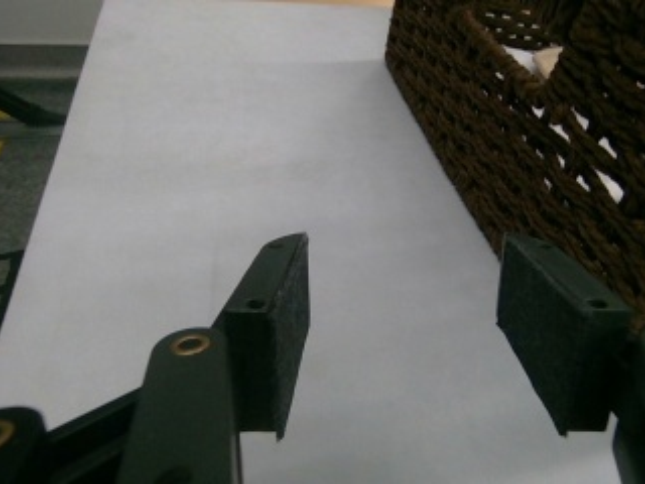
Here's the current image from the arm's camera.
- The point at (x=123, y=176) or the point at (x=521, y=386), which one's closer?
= point at (x=521, y=386)
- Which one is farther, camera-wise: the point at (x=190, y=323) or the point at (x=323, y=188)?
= point at (x=323, y=188)
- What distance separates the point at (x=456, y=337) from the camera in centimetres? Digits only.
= 18.0
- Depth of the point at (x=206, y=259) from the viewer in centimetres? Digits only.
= 19.9
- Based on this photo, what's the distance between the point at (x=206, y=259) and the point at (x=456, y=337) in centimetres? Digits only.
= 11.4
